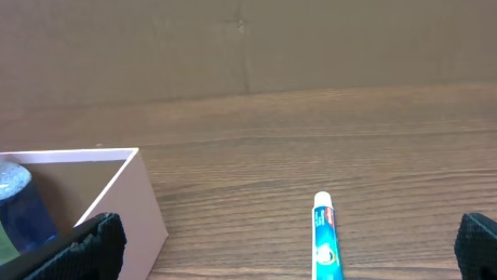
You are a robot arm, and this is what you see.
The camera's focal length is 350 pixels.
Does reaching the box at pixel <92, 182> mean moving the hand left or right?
From the hand's current position, the box at pixel <92, 182> is to the left.
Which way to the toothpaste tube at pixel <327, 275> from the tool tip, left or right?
Relative to my fingers, the toothpaste tube at pixel <327, 275> is on my right.
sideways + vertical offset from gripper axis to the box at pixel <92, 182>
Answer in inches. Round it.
To center the box at pixel <92, 182> on the tool axis, the gripper moves 7in left and 5in down.
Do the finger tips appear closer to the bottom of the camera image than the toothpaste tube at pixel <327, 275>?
No.
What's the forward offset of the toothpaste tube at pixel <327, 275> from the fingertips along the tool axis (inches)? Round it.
Ignoring sideways offset, the toothpaste tube at pixel <327, 275> is ahead of the fingertips along the gripper's axis by 5in.
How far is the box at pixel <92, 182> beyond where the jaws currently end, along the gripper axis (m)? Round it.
The forward offset of the box at pixel <92, 182> from the gripper's fingertips along the gripper's pointing direction is 0.19m.
